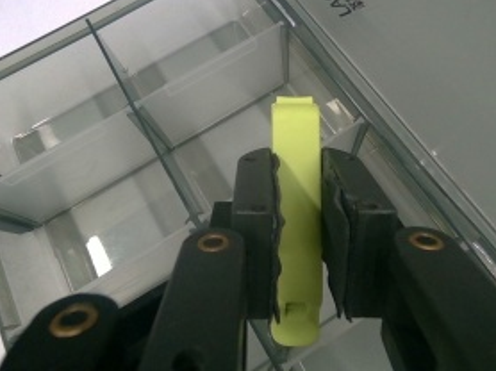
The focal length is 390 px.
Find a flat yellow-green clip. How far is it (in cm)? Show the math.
Pixel: (295, 211)
Edge pixels: (295, 345), (297, 97)
Span in pixels = √((297 - 295)² + (345 - 97)²) = 248 px
Actual span ≈ 5.6 cm
Depth = focal length · actual span / span in pixels = 390 · 5.6 / 248 = 8.8 cm
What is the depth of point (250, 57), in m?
0.15
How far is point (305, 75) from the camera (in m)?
0.17
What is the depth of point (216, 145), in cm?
17.2
